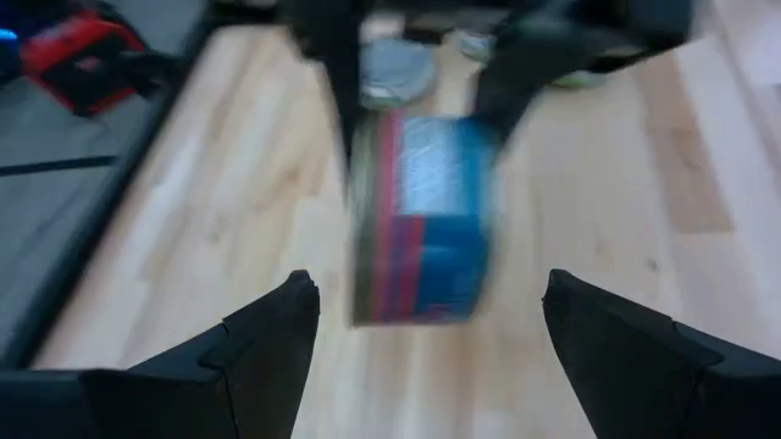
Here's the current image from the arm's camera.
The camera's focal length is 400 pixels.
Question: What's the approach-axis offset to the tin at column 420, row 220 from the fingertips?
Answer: 1.7 cm

